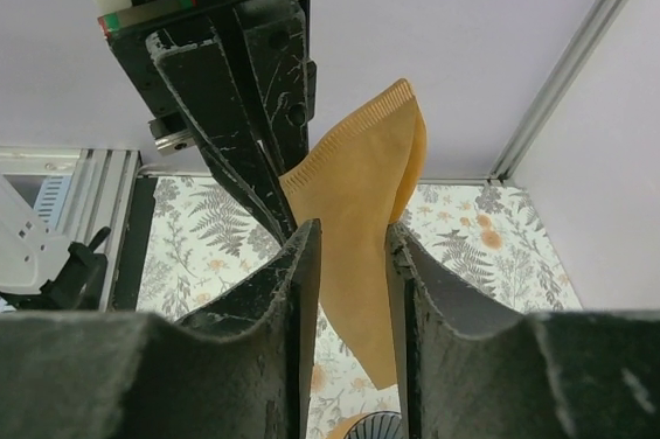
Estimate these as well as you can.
Q1. Is the blue ribbed bowl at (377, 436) leftward or rightward of the gripper?
A1. right

